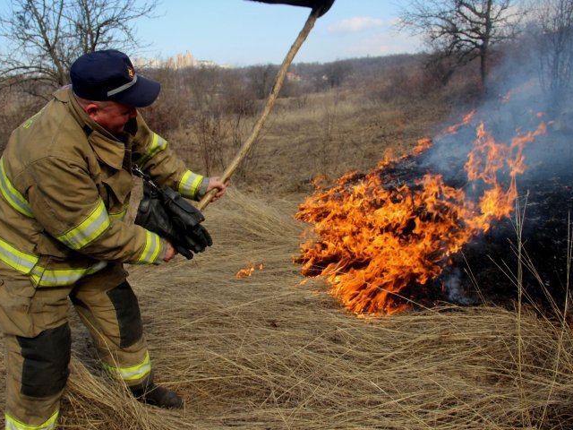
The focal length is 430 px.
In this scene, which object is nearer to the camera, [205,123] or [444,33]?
[205,123]

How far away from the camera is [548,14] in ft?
29.4

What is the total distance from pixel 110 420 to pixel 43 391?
486 millimetres

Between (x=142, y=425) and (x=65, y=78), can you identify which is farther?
(x=65, y=78)

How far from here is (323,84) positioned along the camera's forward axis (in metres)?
41.2

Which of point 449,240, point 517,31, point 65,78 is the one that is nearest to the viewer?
point 449,240

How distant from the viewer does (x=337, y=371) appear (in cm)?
298

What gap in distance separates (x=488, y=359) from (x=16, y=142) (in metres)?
3.14

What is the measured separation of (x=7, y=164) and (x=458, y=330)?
317cm

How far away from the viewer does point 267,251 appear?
5323 millimetres

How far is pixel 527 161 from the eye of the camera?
5.53m

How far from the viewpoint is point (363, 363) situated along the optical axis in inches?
123

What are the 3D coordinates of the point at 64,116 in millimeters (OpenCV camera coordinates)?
(-1097, -483, 2076)

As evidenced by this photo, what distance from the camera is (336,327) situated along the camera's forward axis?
139 inches

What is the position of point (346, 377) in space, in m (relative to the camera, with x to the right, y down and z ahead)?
(0.41, 1.10, 2.92)

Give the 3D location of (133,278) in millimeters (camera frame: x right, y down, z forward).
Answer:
(-1743, 720, 4834)

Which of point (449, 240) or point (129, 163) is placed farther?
point (449, 240)

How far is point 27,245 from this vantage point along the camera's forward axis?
7.00ft

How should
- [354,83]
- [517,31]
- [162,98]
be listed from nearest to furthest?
[162,98]
[517,31]
[354,83]

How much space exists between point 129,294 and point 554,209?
3.91 meters

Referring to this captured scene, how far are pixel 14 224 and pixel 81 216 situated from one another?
0.39m

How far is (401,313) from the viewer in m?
3.70

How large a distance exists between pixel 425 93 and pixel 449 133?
49.0 feet
